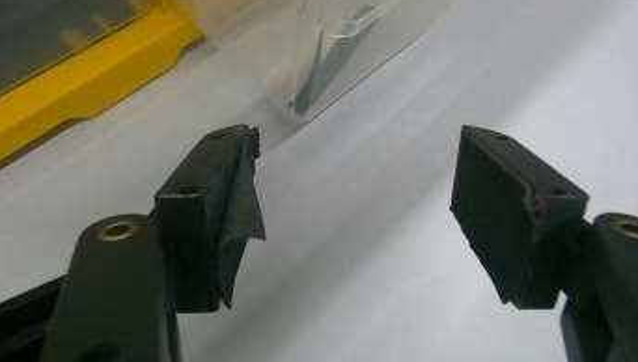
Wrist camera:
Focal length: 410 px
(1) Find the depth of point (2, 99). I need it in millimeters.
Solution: 177 mm
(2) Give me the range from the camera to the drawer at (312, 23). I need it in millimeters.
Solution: 125 mm
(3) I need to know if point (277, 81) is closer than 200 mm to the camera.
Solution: Yes
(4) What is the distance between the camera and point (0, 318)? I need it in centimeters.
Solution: 6.8 cm
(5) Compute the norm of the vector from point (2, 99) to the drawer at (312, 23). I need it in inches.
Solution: 5.6 in
